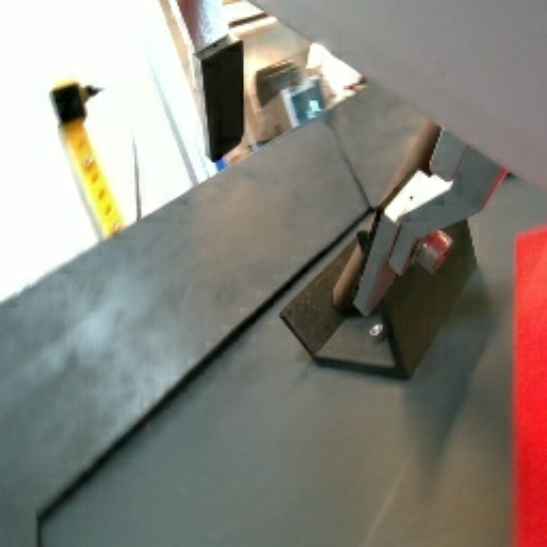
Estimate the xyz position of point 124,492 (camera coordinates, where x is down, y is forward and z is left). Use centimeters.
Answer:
(12.5, 25.6, 11.0)

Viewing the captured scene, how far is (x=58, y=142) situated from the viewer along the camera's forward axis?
50.9 centimetres

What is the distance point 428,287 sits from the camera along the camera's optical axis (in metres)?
0.22

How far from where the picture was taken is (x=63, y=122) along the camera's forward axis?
463 mm

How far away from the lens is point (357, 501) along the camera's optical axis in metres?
0.16

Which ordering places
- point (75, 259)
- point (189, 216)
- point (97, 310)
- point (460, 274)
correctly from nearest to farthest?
1. point (460, 274)
2. point (97, 310)
3. point (75, 259)
4. point (189, 216)

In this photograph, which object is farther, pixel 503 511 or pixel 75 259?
pixel 75 259

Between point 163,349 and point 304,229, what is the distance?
0.793 ft

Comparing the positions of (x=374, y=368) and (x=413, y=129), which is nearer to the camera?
(x=374, y=368)

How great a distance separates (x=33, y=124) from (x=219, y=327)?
0.38m

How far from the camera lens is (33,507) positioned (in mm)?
278

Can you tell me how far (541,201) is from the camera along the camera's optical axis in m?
0.29

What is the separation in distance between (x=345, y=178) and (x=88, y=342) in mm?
438

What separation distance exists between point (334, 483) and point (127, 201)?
0.50m

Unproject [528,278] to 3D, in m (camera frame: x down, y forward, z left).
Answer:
(0.001, 0.131, -0.103)

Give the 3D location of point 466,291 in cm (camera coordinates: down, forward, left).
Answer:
(0.9, 24.4, -14.7)

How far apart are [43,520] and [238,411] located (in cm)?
18.3

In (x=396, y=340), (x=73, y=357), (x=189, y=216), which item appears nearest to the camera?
(x=396, y=340)

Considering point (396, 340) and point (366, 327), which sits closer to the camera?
point (396, 340)

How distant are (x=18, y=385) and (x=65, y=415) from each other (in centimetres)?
5.6

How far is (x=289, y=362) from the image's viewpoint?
29.1cm

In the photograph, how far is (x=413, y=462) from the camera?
15.7 centimetres

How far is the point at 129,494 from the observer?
25.2cm
